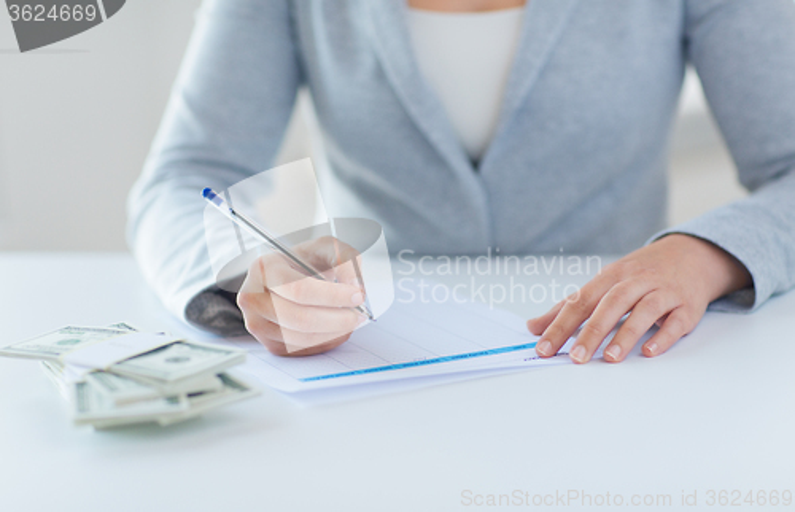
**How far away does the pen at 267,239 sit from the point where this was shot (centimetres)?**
About 60 centimetres

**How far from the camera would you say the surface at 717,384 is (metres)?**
About 0.61 metres

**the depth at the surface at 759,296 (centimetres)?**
About 73 centimetres

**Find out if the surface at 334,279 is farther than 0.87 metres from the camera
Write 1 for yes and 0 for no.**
0

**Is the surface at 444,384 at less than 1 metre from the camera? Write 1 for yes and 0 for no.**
1

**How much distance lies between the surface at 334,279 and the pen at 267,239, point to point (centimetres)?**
About 5 centimetres

